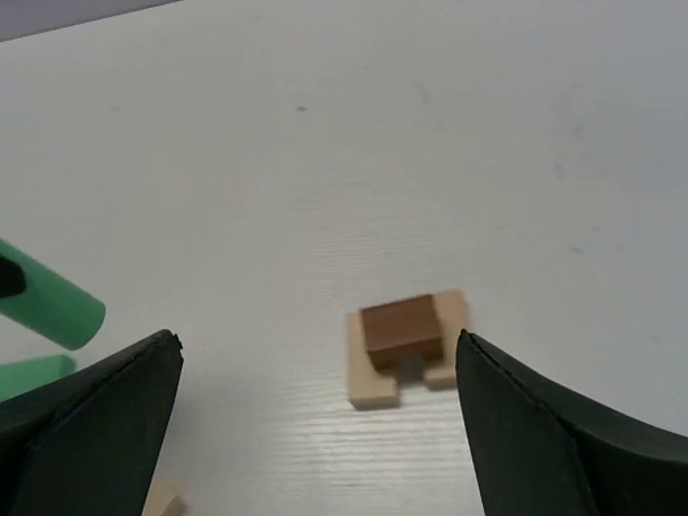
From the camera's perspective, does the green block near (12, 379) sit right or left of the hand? left
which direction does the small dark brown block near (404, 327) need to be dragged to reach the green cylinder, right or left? left
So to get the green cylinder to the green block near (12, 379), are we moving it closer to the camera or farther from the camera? farther
